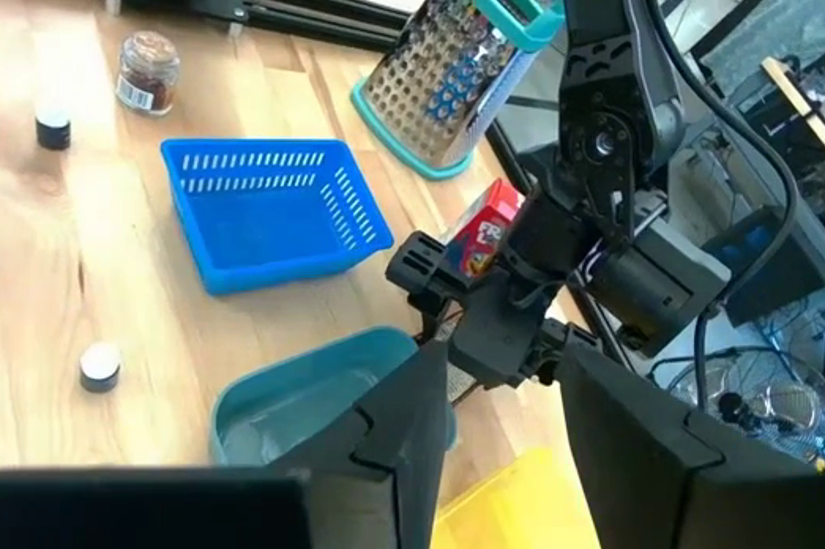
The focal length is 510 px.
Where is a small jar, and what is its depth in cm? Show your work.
Pixel: (150, 59)
Endpoints: (140, 111), (156, 32)
Size in the image = sqrt((156 - 140)^2 + (111 - 32)^2) = 81 px
Real size ≈ 6.3 cm
Distance = focal length * real size / size in the image = 510 * 6.3 / 81 = 39.7 cm
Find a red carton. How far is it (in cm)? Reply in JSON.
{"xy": [475, 232], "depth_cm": 44.8}
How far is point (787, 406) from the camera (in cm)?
161.1
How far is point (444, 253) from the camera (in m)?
0.417
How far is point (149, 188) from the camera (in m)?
0.395
